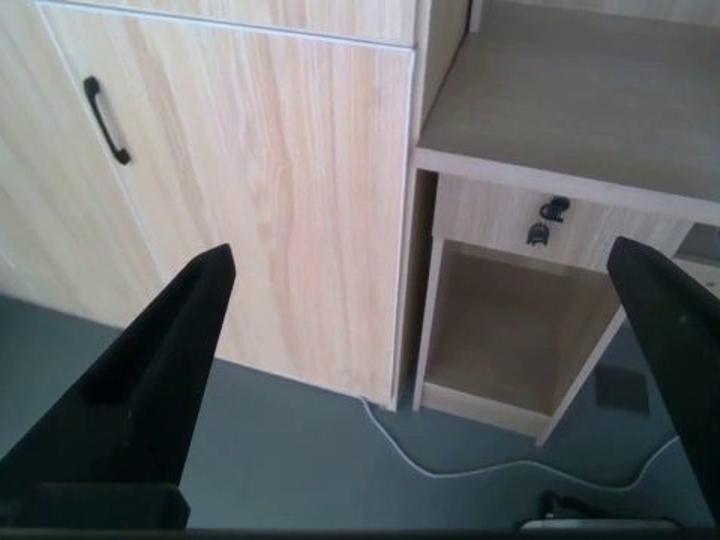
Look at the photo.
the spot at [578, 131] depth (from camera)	0.586 metres
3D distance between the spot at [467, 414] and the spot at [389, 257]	0.524 metres
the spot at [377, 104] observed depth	0.536 metres
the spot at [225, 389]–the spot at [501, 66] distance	0.873 metres
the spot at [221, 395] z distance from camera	1.121 metres
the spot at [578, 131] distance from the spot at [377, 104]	0.248 metres
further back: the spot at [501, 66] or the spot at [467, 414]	the spot at [467, 414]
